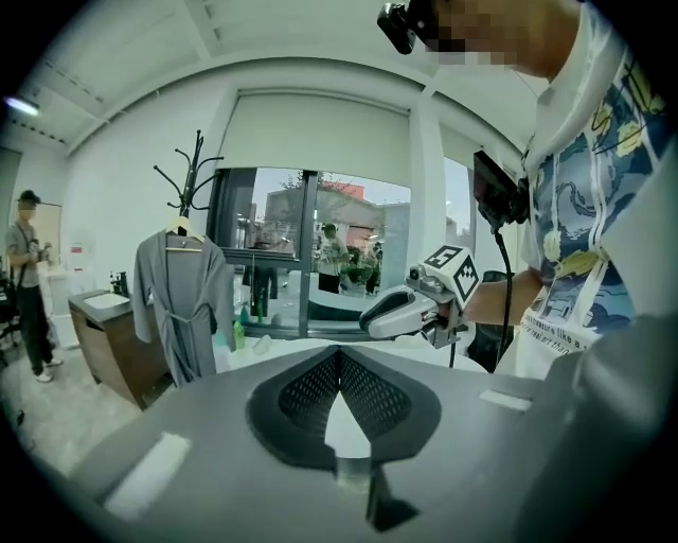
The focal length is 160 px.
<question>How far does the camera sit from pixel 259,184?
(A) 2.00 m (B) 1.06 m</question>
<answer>B</answer>
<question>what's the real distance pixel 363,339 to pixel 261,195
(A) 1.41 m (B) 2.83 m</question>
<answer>A</answer>
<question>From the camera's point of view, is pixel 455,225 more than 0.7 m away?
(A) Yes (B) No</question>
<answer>A</answer>
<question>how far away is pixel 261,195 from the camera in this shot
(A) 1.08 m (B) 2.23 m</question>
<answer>A</answer>
